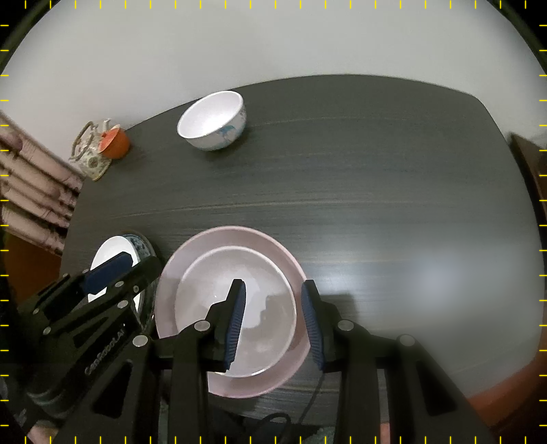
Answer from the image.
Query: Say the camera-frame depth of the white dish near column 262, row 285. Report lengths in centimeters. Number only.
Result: 16.6
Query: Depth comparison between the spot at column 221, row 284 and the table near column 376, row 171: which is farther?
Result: table near column 376, row 171
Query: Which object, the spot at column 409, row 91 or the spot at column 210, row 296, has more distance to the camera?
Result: spot at column 409, row 91
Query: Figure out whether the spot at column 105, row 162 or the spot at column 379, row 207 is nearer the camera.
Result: spot at column 379, row 207
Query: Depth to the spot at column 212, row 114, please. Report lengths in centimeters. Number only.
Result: 30.6
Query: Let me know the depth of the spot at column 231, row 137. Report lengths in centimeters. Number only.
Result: 27.4
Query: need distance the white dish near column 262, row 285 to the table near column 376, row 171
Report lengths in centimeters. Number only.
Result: 20.0
